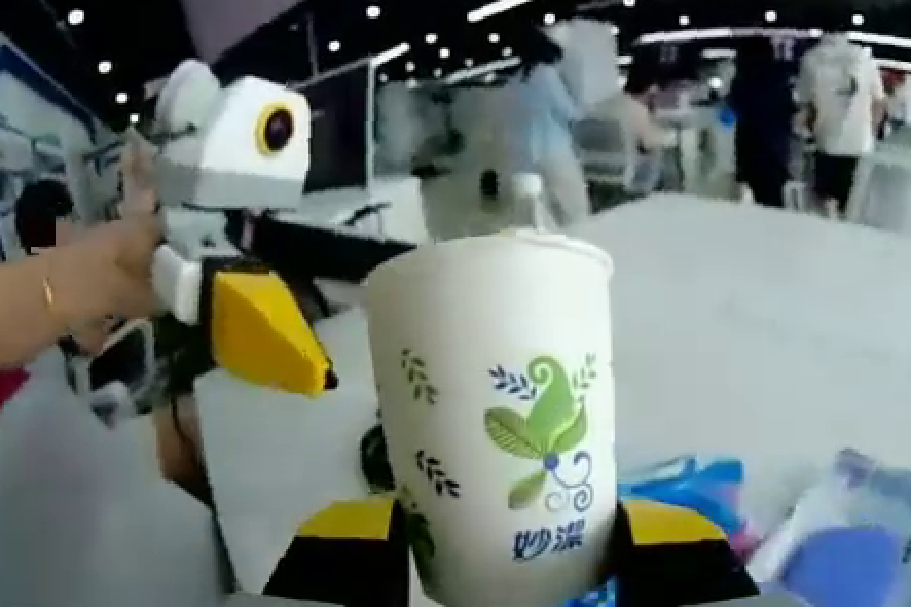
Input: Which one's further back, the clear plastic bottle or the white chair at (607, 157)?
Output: The white chair.
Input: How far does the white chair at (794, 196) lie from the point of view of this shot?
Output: 80.2 in.
